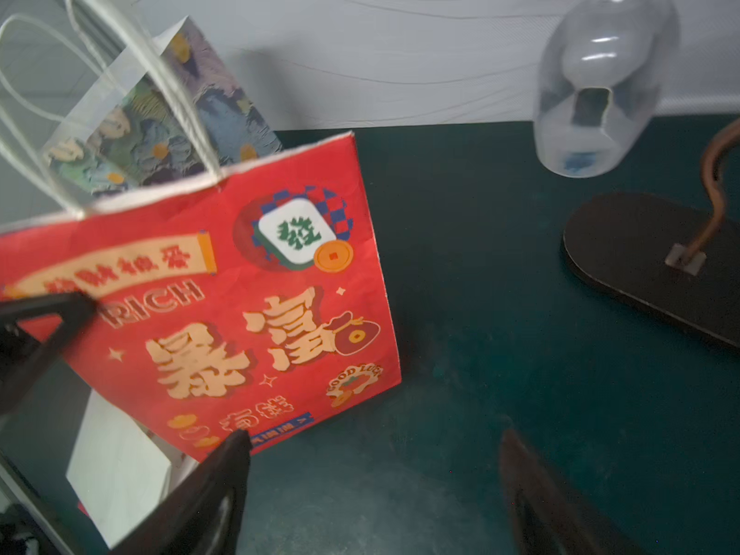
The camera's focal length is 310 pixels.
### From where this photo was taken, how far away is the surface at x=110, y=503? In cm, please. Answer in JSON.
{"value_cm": 40.6}

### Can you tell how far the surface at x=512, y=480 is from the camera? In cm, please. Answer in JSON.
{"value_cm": 8.1}

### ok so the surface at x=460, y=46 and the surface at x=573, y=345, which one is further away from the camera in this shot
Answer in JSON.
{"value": "surface at x=460, y=46"}

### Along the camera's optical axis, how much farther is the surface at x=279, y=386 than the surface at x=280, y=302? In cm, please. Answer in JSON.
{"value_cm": 5.4}

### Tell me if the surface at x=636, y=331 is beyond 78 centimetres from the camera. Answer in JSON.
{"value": false}

